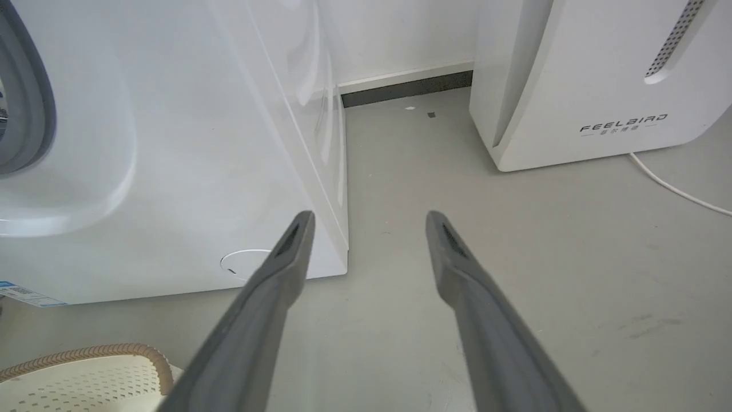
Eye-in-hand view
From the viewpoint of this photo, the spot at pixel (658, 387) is 308 mm away.
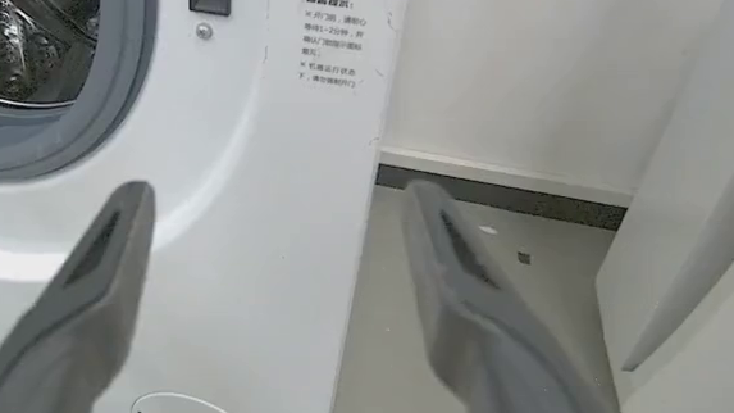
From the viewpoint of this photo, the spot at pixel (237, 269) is 409 mm away.
